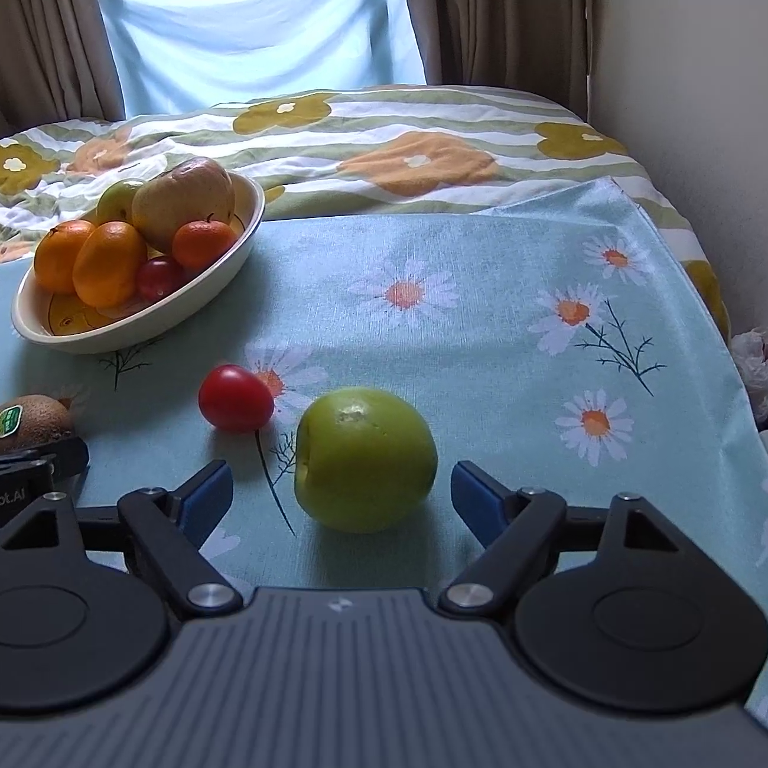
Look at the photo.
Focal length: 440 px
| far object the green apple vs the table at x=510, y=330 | table |
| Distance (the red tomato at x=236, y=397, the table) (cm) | 14.5 |
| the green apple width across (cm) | 4.4 |
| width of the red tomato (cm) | 3.7 |
